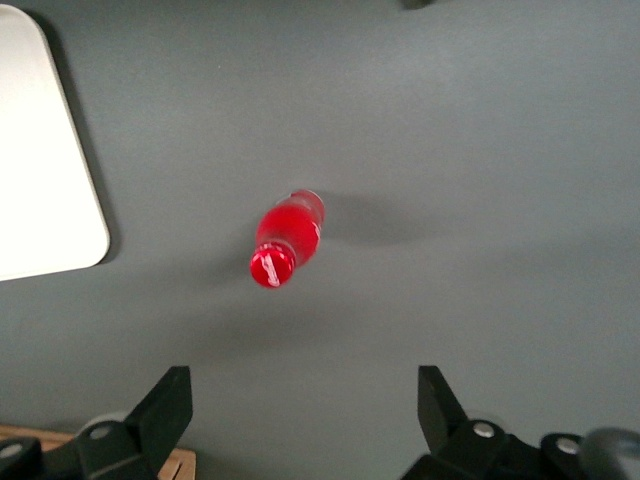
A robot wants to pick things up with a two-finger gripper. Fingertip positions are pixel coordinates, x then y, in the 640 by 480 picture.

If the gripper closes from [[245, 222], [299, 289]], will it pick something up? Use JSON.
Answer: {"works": true}

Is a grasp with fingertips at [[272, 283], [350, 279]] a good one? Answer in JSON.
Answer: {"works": false, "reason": "slips"}

